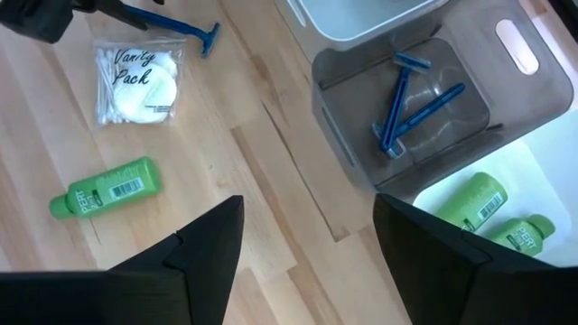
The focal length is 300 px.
> Is the small green plastic bottle at [520, 235] left or right of the gripper, and by how much? A rough figure will do. Say it as you would aloud.
Right by twenty-one centimetres.
> Vertically, in the gripper's view, how far is the small green plastic bottle at [520, 235] from the jaws' center line? A rough figure will do. Say it as you would aloud.
Down by eleven centimetres.
> How deep is the small green plastic bottle at [520, 235] relative to the fingertips, in the gripper's pointing direction? A rough figure will do. Say it as you would aloud.
Fourteen centimetres.
